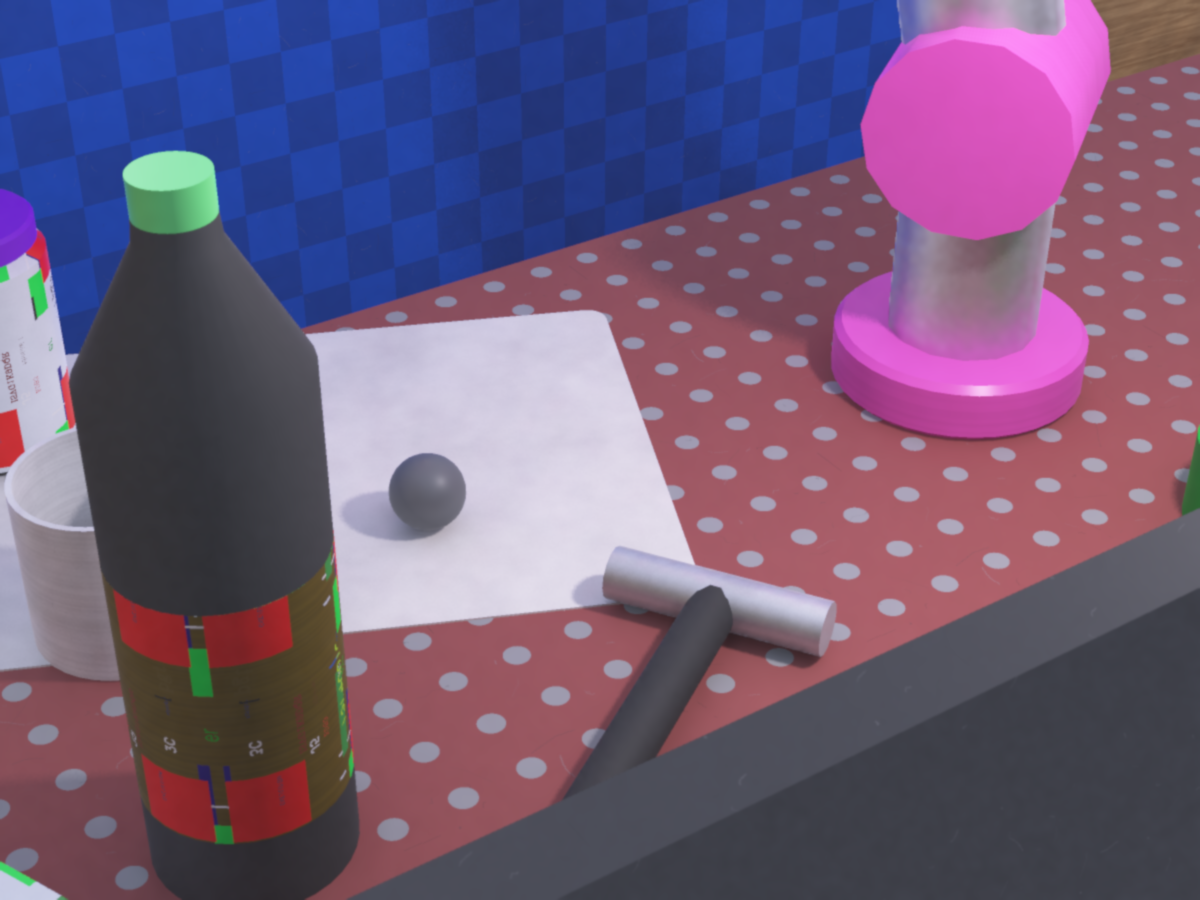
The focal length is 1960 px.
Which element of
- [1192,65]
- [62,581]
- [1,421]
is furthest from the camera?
[1192,65]

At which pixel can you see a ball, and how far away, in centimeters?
(427,491), 98.5 centimeters

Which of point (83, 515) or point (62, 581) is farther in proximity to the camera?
point (83, 515)

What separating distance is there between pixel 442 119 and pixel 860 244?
0.406 meters

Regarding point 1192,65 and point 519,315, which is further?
point 1192,65

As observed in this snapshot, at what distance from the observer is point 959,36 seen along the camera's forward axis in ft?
3.195

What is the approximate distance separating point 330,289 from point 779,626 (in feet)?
2.372

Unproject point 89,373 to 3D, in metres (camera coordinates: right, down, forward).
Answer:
(-0.176, -0.026, 0.678)

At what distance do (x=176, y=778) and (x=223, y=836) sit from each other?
3.2 cm

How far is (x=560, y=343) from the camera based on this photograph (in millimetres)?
1166

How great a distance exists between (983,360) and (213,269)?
545 millimetres

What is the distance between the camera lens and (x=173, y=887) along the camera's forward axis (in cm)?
80.2

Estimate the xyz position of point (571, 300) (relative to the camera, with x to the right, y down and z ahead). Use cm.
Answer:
(-1.8, -9.2, 121.1)

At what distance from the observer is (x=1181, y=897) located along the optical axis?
1.583ft

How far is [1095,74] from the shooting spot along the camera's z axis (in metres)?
1.031

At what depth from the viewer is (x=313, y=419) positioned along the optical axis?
0.701 m

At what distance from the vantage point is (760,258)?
1.257 metres

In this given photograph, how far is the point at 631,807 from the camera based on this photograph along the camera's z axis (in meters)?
0.360
